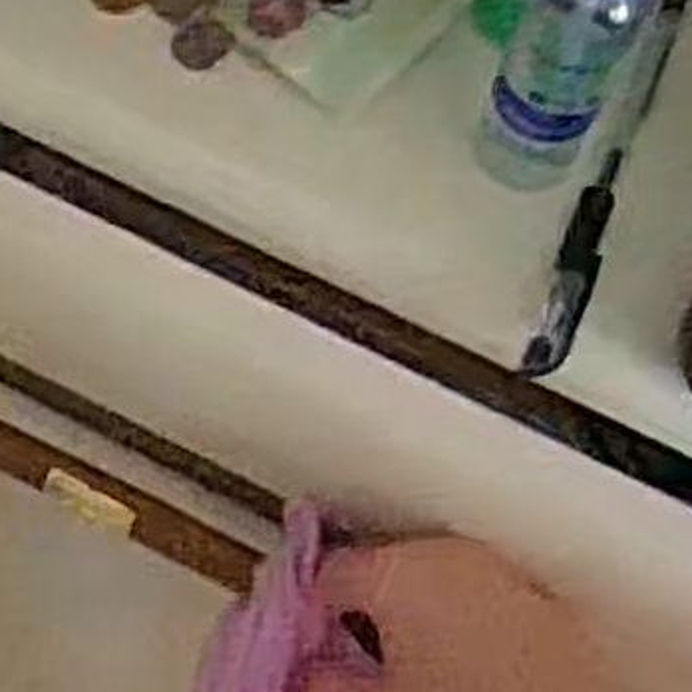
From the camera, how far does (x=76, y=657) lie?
0.811m

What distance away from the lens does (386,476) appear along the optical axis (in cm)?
54.1

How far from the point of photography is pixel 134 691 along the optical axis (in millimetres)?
803

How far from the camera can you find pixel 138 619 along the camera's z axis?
0.810 metres

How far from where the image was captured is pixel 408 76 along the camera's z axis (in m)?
0.450

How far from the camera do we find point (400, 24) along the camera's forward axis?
45.8 cm

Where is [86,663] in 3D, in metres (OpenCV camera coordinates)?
(-0.149, 0.183, 0.810)

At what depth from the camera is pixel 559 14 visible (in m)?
0.404

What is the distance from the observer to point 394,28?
457 millimetres

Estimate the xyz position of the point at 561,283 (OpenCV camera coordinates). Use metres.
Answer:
(0.063, -0.018, 0.435)

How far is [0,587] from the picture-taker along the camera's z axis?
2.689 ft
